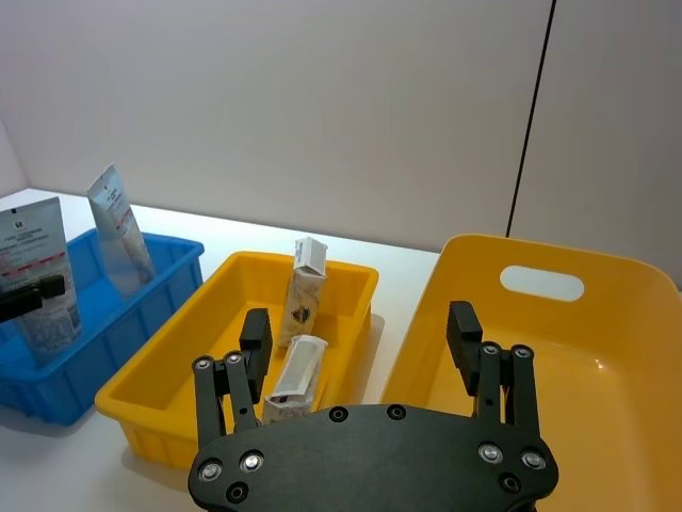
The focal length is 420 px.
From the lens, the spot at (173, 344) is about 40cm away.
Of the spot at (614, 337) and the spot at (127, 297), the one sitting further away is the spot at (127, 297).
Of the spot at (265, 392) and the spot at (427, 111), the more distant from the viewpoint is the spot at (427, 111).
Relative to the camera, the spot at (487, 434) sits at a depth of 11cm.
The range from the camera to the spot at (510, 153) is 55cm.
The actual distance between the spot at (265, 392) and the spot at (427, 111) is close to 40cm.
